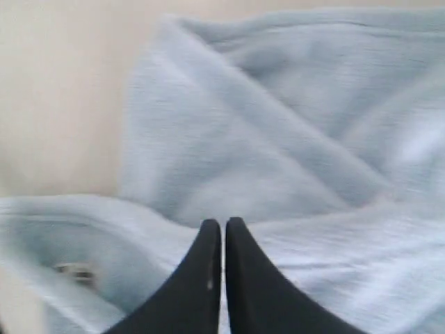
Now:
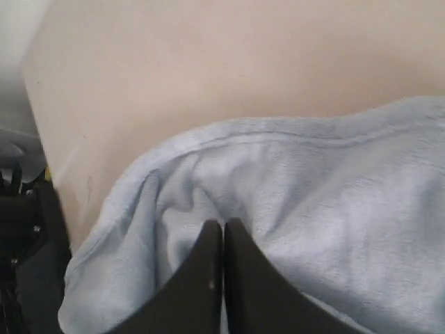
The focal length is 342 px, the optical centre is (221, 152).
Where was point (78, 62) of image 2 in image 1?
out of view
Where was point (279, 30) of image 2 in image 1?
out of view
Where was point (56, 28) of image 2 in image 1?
out of view
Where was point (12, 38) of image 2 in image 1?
out of view
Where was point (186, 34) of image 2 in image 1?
out of view
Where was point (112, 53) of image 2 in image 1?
out of view
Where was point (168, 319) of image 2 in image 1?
on the gripper
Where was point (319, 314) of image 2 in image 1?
on the gripper
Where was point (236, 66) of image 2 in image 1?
out of view
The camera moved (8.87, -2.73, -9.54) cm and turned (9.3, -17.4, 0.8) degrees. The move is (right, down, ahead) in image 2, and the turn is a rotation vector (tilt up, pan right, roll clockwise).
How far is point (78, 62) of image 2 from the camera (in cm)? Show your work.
Match in image 1: out of view, so can't triangulate
Depth by eye ≈ 57.8 cm
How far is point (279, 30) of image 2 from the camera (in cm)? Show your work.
Match in image 1: out of view, so can't triangulate
Depth by eye ≈ 31.5 cm
